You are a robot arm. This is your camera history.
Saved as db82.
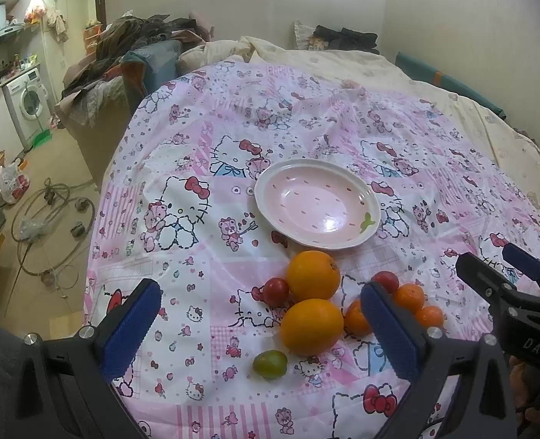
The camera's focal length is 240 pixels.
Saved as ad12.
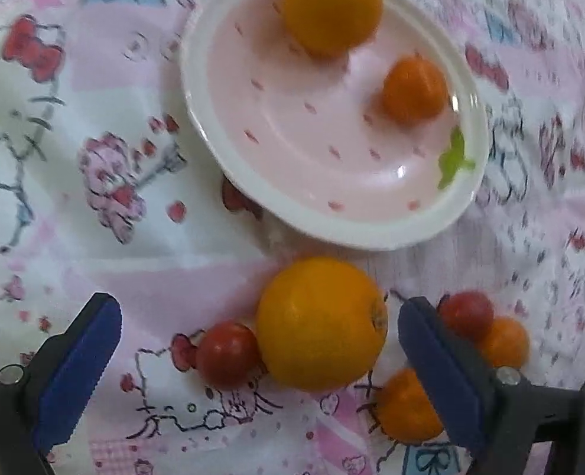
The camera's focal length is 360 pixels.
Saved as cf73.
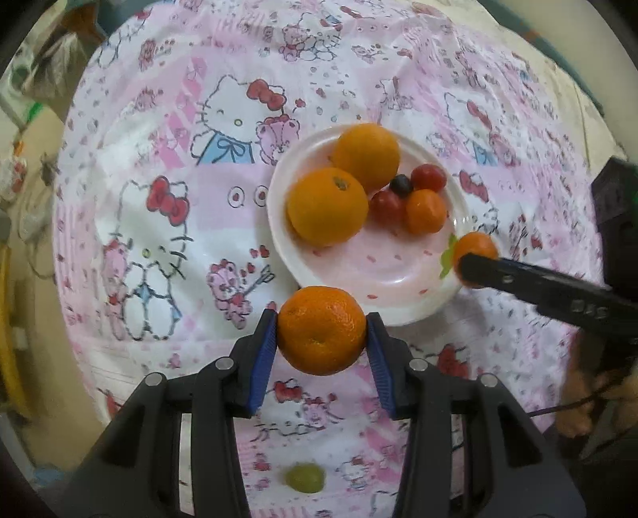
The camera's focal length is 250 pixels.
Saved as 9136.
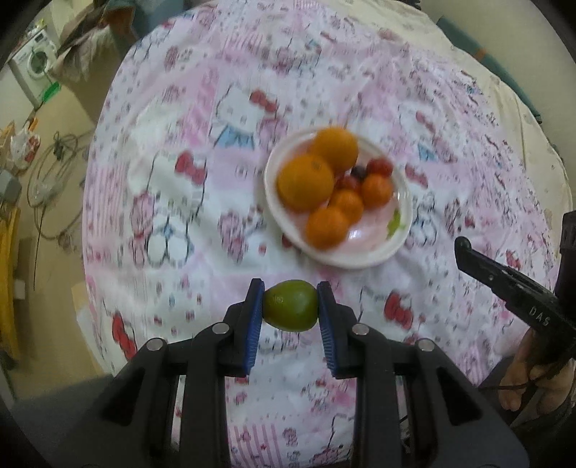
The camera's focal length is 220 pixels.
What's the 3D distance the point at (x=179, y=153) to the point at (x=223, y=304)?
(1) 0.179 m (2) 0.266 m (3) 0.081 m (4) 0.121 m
(1) 0.179 m
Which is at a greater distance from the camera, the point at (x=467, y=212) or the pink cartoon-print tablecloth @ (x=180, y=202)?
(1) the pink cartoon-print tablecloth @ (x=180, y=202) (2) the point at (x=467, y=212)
(2) the point at (x=467, y=212)
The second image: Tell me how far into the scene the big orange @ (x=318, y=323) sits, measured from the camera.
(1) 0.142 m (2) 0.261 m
(1) 0.142 m
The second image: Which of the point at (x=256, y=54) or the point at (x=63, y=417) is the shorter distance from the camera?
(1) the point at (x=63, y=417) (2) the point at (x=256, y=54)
(1) the point at (x=63, y=417)
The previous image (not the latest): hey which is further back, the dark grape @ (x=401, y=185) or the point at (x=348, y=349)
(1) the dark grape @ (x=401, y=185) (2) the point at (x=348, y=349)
(1) the dark grape @ (x=401, y=185)
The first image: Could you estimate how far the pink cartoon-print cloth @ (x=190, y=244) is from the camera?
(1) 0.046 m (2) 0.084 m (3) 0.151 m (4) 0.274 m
(4) 0.274 m
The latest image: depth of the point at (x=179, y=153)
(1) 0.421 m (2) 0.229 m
(2) 0.229 m
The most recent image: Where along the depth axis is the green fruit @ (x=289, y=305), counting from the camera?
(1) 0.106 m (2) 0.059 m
(1) 0.106 m
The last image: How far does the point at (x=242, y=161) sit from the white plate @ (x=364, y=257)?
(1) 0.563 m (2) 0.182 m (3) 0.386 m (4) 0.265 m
(2) 0.182 m
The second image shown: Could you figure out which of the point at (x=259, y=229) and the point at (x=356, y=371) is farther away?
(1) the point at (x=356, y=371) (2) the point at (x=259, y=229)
(2) the point at (x=259, y=229)
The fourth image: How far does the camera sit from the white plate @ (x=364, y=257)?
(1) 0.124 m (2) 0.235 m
(2) 0.235 m
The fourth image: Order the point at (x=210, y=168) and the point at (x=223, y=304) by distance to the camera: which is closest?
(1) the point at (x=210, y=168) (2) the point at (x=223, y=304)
(2) the point at (x=223, y=304)
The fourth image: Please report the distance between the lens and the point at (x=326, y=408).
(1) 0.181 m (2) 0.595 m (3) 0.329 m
(1) 0.181 m
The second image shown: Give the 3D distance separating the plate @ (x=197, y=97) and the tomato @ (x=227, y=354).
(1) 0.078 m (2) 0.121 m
(2) 0.121 m
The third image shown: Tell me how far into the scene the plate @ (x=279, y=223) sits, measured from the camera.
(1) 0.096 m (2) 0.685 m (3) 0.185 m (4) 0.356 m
(3) 0.185 m
